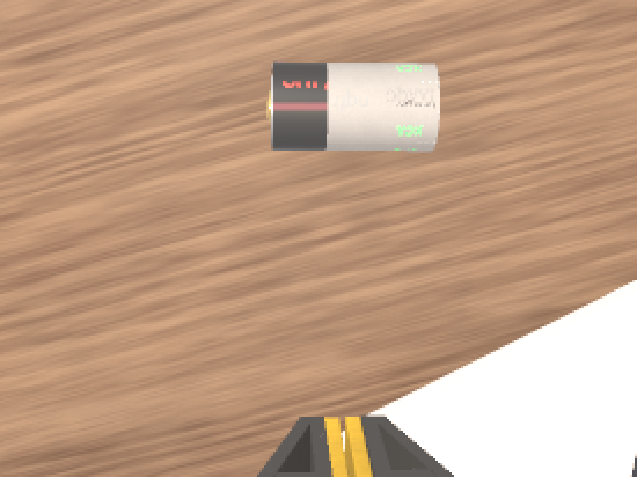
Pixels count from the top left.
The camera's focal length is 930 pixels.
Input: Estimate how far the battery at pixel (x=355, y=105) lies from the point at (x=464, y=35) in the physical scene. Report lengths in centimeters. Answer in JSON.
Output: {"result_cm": 5.9}
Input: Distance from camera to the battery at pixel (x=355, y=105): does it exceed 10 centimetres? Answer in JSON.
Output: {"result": true}
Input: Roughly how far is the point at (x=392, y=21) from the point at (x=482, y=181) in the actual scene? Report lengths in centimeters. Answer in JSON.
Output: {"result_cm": 7.4}
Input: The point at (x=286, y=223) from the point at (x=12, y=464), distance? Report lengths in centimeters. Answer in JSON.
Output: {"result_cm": 16.2}
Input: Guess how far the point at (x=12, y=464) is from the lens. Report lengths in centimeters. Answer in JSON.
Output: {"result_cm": 40.6}
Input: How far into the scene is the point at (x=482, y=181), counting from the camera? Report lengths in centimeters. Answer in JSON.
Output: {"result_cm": 37.8}
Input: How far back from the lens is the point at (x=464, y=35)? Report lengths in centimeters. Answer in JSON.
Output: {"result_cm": 36.1}
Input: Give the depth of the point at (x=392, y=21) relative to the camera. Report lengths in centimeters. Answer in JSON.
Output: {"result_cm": 35.8}
